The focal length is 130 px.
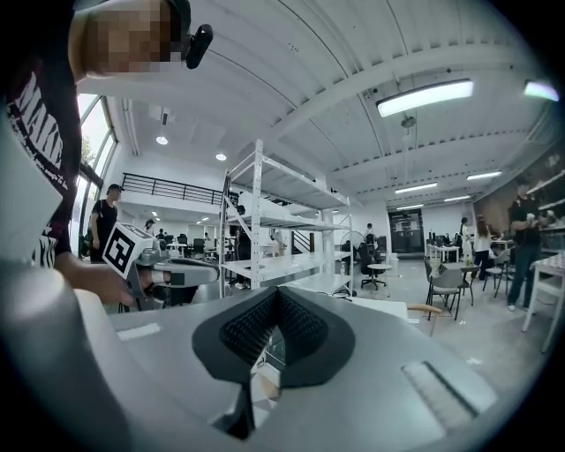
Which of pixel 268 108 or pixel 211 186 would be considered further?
pixel 211 186

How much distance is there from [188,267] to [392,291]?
3.629 meters

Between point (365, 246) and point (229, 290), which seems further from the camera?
point (365, 246)

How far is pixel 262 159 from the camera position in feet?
3.058

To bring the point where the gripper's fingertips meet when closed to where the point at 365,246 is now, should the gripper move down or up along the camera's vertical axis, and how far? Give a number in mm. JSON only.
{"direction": "down", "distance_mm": 581}

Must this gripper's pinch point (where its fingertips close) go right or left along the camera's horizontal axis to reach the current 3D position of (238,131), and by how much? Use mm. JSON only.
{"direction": "left", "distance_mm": 594}

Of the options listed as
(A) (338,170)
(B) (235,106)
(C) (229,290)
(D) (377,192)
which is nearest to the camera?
(B) (235,106)

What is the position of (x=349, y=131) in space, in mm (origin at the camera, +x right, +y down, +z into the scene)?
(1089, -1469, 1788)

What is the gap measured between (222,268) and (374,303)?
120.8 cm

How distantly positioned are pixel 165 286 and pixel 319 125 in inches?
92.73

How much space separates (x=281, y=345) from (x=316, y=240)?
5287mm

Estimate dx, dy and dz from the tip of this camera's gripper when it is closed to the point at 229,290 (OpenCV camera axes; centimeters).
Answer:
(-98.2, 125.1, 216.6)

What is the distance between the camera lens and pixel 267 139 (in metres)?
1.806

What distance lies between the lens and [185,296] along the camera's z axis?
18.7cm

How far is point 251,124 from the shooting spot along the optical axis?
1.598 metres

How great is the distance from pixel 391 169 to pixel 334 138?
2.002 m

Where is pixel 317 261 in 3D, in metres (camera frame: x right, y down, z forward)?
(0.356, 0.400, 1.293)

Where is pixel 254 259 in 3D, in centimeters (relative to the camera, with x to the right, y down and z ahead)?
(-17.0, 22.8, 79.8)

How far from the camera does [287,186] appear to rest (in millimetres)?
1502

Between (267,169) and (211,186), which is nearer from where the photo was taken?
(267,169)

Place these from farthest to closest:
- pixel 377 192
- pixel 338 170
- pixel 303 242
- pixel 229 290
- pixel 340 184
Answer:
pixel 303 242 → pixel 377 192 → pixel 340 184 → pixel 338 170 → pixel 229 290

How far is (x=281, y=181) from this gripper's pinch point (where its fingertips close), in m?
1.338

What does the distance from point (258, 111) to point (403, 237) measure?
6.228 metres

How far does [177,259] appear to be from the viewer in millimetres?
215

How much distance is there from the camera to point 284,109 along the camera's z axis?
1.479m

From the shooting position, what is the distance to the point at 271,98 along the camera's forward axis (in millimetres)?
1294

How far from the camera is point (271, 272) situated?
0.872m
